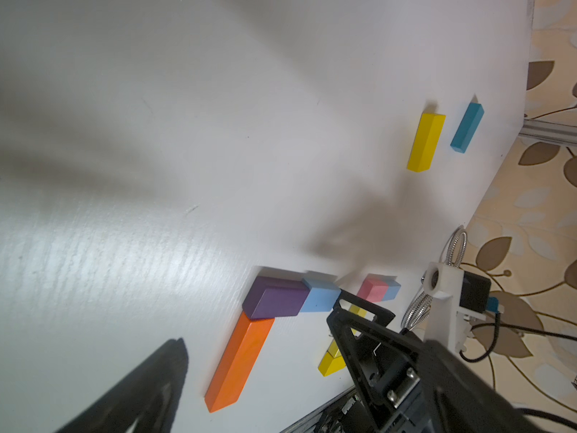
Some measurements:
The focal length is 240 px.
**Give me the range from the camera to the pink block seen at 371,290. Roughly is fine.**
Approx. 13 in

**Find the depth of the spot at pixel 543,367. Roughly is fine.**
Approx. 21 in

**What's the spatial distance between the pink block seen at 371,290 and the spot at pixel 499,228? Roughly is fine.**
Approx. 22 in

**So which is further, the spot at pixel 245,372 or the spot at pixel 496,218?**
The spot at pixel 496,218

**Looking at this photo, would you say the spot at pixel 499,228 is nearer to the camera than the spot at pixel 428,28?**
No

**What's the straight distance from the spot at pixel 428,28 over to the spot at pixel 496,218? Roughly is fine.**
Approx. 26 in

